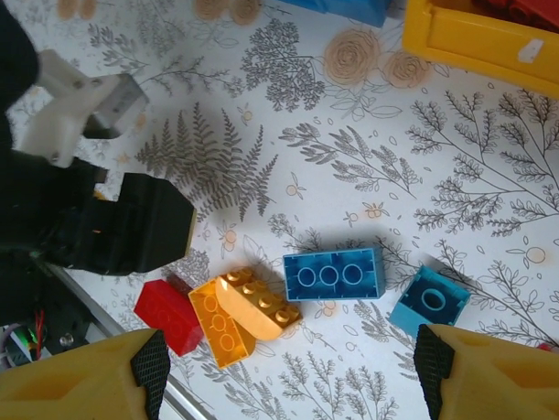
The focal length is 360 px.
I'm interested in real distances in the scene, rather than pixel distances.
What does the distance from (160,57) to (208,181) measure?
135mm

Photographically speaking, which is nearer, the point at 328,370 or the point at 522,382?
the point at 522,382

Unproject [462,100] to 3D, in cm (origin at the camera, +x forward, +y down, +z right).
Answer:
(21.7, -6.8, 11.3)

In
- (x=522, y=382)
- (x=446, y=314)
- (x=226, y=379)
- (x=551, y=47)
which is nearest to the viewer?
(x=522, y=382)

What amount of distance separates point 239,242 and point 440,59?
0.631 feet

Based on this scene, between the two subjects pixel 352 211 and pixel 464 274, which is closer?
pixel 464 274

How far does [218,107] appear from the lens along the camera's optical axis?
1.003 ft

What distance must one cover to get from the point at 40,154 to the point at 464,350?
0.758ft

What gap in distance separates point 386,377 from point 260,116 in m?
0.21

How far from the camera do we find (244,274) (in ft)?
0.91

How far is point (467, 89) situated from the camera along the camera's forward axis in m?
0.21

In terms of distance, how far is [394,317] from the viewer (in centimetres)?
21.4

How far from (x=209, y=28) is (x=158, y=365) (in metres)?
0.30

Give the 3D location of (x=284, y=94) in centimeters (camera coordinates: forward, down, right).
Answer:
(27.6, -8.9, 0.4)

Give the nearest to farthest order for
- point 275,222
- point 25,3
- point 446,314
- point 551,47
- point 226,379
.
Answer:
point 551,47
point 446,314
point 275,222
point 226,379
point 25,3

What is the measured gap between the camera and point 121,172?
14.30 inches

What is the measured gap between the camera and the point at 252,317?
250mm

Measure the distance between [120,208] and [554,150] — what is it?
25.0 centimetres

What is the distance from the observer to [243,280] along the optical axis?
0.904 ft

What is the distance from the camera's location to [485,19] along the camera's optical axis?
0.17m

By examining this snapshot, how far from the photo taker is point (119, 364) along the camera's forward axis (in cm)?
7.2

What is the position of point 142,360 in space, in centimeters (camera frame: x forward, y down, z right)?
(8.0, 3.3, -3.1)
